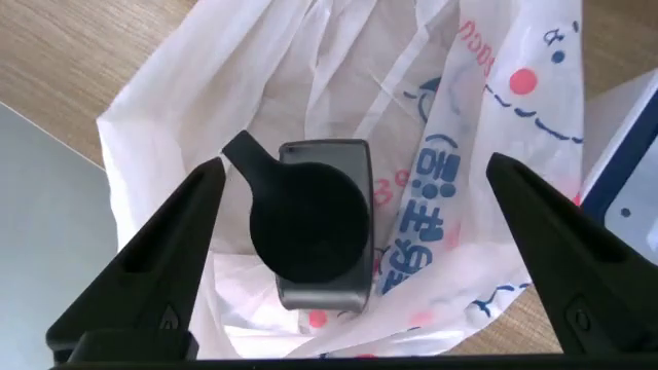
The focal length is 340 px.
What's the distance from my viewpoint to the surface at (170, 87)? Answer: I'd say 190 millimetres.
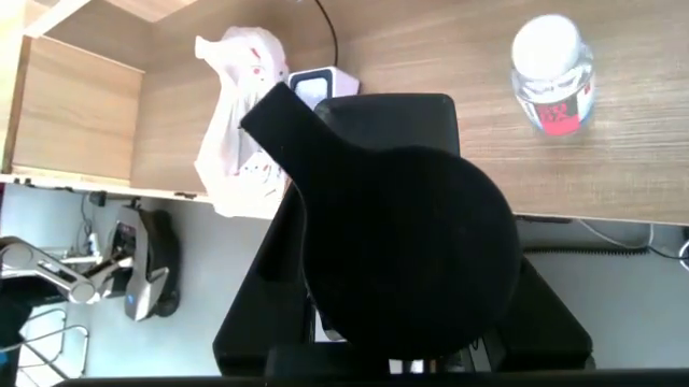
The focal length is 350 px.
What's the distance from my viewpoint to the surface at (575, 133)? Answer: I'd say 373 millimetres.
